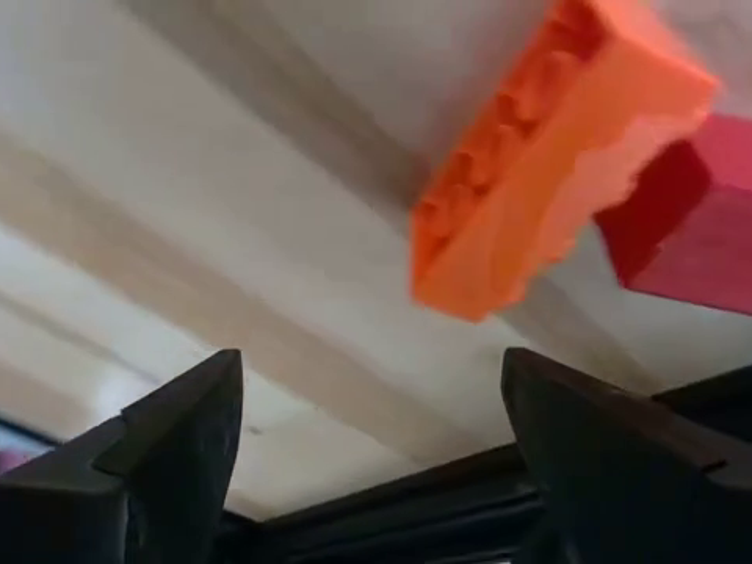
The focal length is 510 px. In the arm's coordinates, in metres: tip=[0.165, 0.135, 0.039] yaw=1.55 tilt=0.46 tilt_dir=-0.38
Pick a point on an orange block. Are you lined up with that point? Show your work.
Orange block: at (552, 149)
Where the gripper would land: (399, 227)
Gap right in the image ≈ 0.025 m
Gap up in the image ≈ 0.045 m
Image right, in the arm's axes = (cos(yaw), sin(yaw)) = (cos(1.55), sin(1.55)) = (0.021, 1.000)
Image up, in the arm's axes = (-sin(yaw), cos(yaw)) = (-1.000, 0.021)
Move = gap right × image right + gap up × image up = 0.025 × (0.021, 1.000) + 0.045 × (-1.000, 0.021) = (-0.044, 0.026) m
Goal = tip + move = (0.165, 0.135) + (-0.044, 0.026) = (0.121, 0.161) m
Distance to move = √((-0.044)² + 0.026²) = 0.051 m
Lined up (within 0.02 m)? 0.051 ≥ 0.02, so no
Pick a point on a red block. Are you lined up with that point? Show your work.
Red block: at (740, 212)
Where the gripper would land: (399, 227)
Gap right in the image ≈ 0.062 m
Gap up in the image ≈ 0.034 m
Image right, in the arm's axes = (cos(yaw), sin(yaw)) = (cos(1.55), sin(1.55)) = (0.021, 1.000)
Image up, in the arm's axes = (-sin(yaw), cos(yaw)) = (-1.000, 0.021)
Move = gap right × image right + gap up × image up = 0.062 × (0.021, 1.000) + 0.034 × (-1.000, 0.021) = (-0.033, 0.063) m
Goal = tip + move = (0.165, 0.135) + (-0.033, 0.063) = (0.132, 0.198) m
Distance to move = √((-0.033)² + 0.063²) = 0.071 m
Lined up (within 0.02 m)? 0.071 ≥ 0.02, so no
